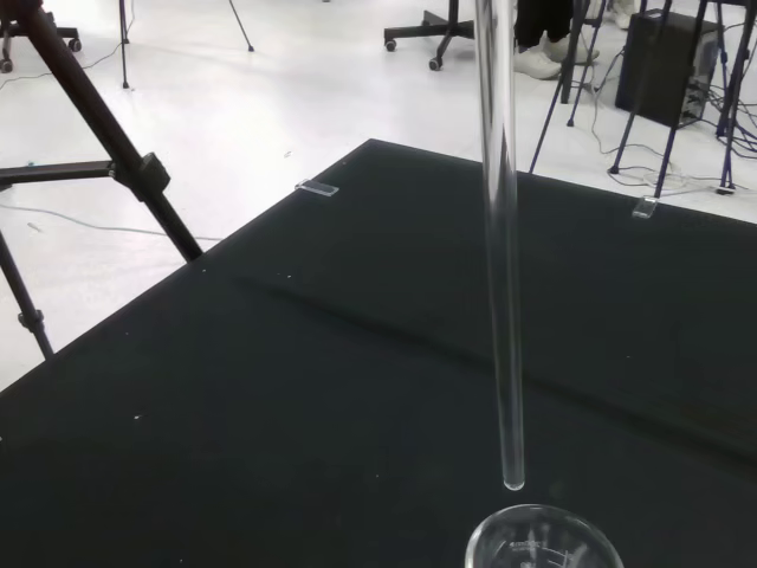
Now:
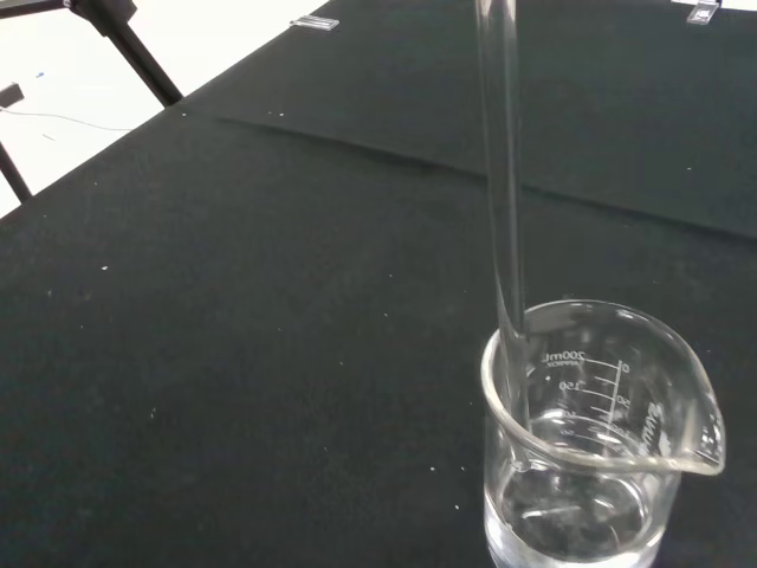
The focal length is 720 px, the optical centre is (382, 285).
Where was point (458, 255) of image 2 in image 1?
[439, 424]
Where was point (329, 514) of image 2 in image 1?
out of view
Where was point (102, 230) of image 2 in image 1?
[133, 381]
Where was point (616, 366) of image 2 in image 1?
[564, 554]
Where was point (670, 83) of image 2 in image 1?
[616, 274]
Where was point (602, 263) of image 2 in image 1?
[557, 440]
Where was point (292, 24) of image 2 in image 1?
[298, 187]
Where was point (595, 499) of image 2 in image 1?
out of view
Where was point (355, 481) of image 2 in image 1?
out of view
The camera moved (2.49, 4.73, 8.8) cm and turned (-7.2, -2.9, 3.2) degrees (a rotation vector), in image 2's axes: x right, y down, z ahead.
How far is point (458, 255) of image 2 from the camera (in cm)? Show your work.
In image 1: (439, 424)
Lens distortion: small
Without the rotation = (439, 424) rotated by (7.2, 2.9, -3.2) degrees = (480, 328)
Parallax in y = 328 - 255 = 73 px
Pixels from centre = 328 - 285 = 43 px
Depth = (focal length · move down - pixels from centre · move ahead) / parallax = (720 · 4.73 - 43 · 8.8) / 73 = (3405.6 - 378.4) / 73 = 3027.2 / 73 = 41.5 cm
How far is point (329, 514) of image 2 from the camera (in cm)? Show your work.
In image 1: out of view, so can't triangulate
Estimated depth ≈ 30.3 cm
